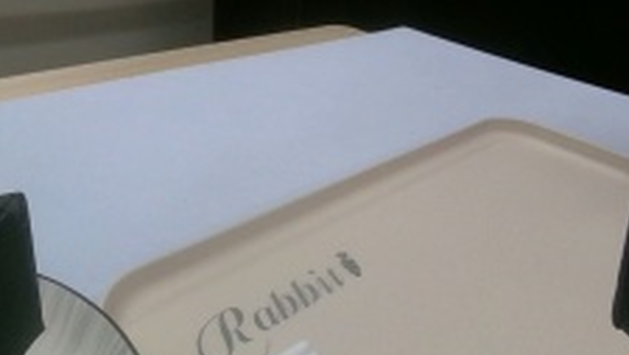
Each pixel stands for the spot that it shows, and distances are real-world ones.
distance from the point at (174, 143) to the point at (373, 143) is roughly 14cm
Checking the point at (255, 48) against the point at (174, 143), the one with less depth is the point at (174, 143).
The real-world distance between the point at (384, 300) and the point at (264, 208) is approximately 9cm.
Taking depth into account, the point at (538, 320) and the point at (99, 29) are 165cm apart.
